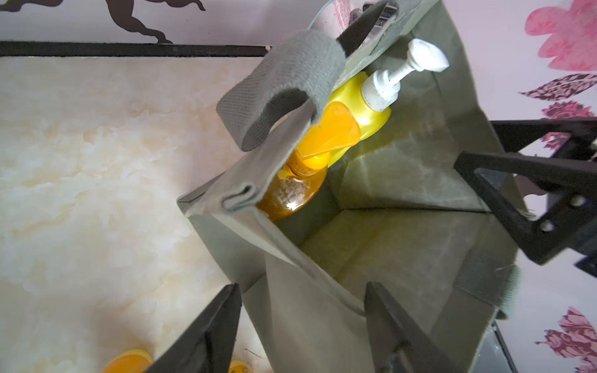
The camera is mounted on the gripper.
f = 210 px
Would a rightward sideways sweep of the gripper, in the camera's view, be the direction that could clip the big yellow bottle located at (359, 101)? Yes
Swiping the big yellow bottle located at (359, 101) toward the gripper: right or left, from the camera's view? Left
